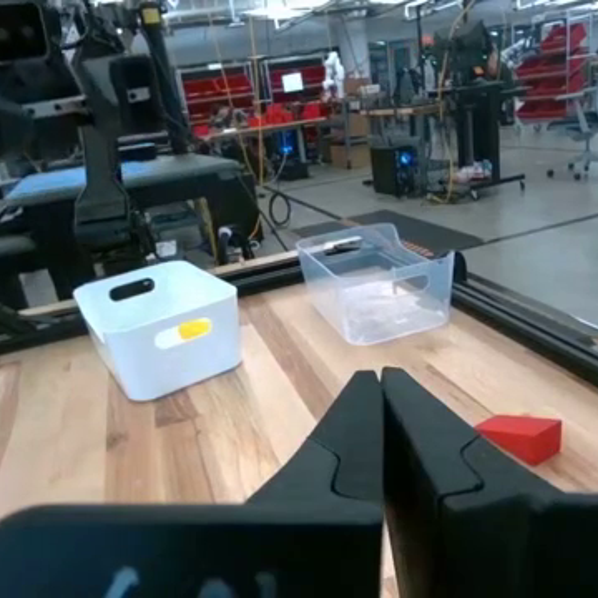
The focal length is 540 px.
Input: Is the tool tip left of the red block near <522, 434>? (Y/N)
Output: Y
Input: Is the tool tip left of the white bin near <160, 351>? (Y/N)
Output: N
Input: From the hand camera, give the red block near <522, 434>'s vertical offset from the gripper centerline.
Output: 16.3 centimeters down
Input: Going 9.3 centimeters along the direction the fingers point: short of the red block near <522, 434> still? (Y/N)
Output: Y
Input: how much further forward from the gripper tips to the white bin near <160, 351>
Output: 37.0 centimeters
